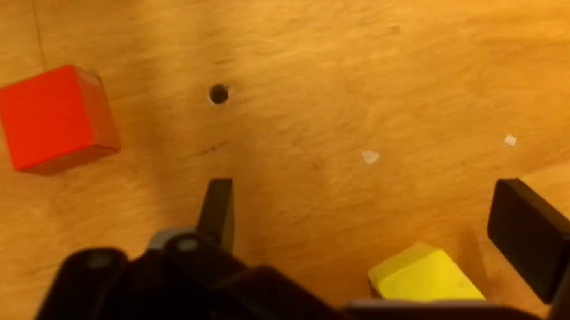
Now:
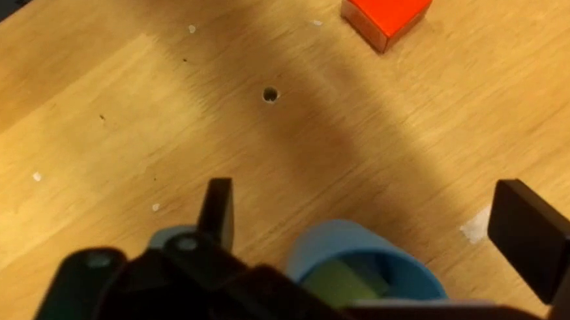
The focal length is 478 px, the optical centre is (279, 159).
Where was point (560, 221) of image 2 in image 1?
on the gripper
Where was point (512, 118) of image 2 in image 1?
out of view
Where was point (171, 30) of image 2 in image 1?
out of view
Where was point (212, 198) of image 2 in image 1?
on the gripper
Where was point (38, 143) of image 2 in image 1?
out of view
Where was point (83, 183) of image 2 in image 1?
out of view
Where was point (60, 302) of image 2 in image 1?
on the gripper
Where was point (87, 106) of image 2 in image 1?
out of view
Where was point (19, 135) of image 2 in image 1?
out of view
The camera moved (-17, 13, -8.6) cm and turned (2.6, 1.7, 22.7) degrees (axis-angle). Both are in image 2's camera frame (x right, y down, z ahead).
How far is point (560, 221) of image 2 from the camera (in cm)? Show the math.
In image 1: it moves with the camera, so can't triangulate
Depth by eye ≈ 12.8 cm
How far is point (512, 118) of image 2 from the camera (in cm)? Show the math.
In image 1: out of view, so can't triangulate
Depth by eye ≈ 29.9 cm
